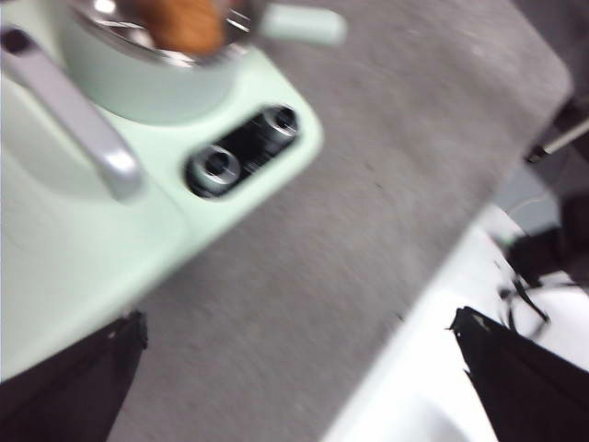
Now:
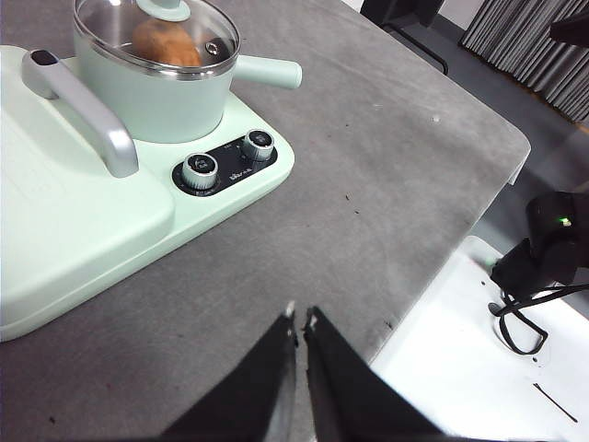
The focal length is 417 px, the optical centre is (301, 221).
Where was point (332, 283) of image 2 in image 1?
[347, 275]
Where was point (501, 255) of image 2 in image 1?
[522, 233]
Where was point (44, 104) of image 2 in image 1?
[18, 93]
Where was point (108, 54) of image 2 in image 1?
[98, 35]
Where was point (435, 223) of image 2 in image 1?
[459, 194]
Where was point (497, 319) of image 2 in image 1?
[503, 303]
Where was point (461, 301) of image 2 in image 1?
[473, 288]
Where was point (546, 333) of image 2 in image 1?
[547, 318]
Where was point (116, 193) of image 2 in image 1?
[120, 222]
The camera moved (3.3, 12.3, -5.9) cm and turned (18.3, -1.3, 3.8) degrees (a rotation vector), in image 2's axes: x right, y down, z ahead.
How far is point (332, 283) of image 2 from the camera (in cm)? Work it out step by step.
Match in image 1: (347, 275)
Lens distortion: small
With the camera's turn undone = (347, 275) rotated by (-18.3, 1.3, -3.8) degrees = (370, 418)
Disparity in y = 418 − 283 = 135 px
Pixels from centre = 418 − 221 = 197 px
Depth = (focal length × move down − pixels from centre × move ahead) / disparity = (417 × 12.3 − 197 × (-5.9)) / 135 = (5129.1 − (-1162.3)) / 135 = 6291.4 / 135 = 46.6 cm
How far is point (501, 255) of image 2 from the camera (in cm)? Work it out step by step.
Match in image 1: (522, 233)
Lens distortion: small
With the camera's turn undone = (522, 233) rotated by (-18.3, 1.3, -3.8) degrees = (552, 357)
Disparity in y = 357 − 255 = 102 px
Pixels from centre = 357 − 221 = 136 px
Depth = (focal length × move down − pixels from centre × move ahead) / disparity = (417 × 12.3 − 136 × (-5.9)) / 102 = (5129.1 − (-802.4)) / 102 = 5931.5 / 102 = 58.2 cm
